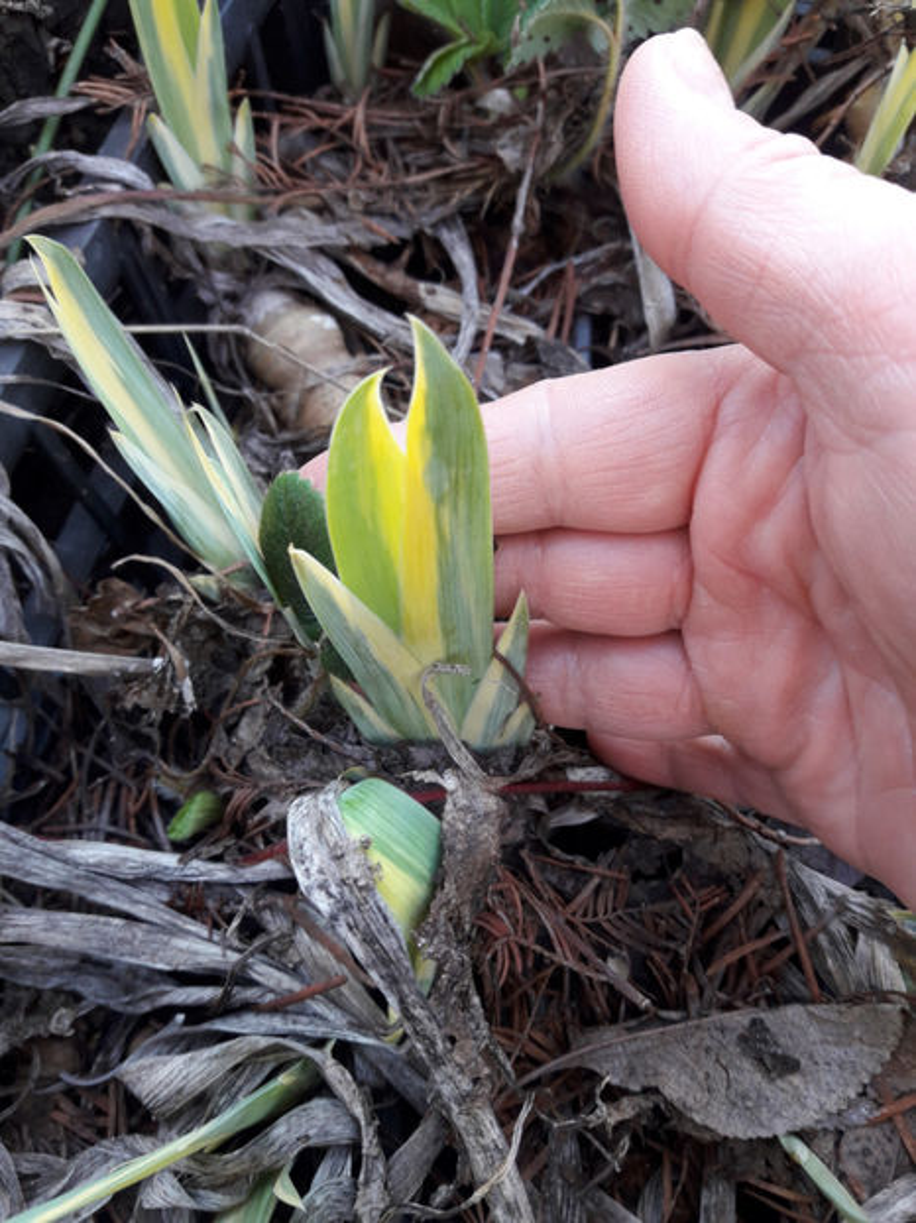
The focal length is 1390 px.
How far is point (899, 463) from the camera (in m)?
0.189
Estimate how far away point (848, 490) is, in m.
0.198
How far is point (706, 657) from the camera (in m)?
0.236
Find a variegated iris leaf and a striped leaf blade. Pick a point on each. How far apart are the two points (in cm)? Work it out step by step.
Variegated iris leaf: pixel (417, 567), depth: about 19.0 cm
Striped leaf blade: pixel (449, 520), depth: about 18.7 cm
Offset across the image: about 0.8 cm
Depth offset = 19.0 - 18.7 = 0.3 cm
Total distance = sqrt(offset across the image^2 + depth offset^2) = sqrt(0.8^2 + 0.3^2) = 0.9 cm
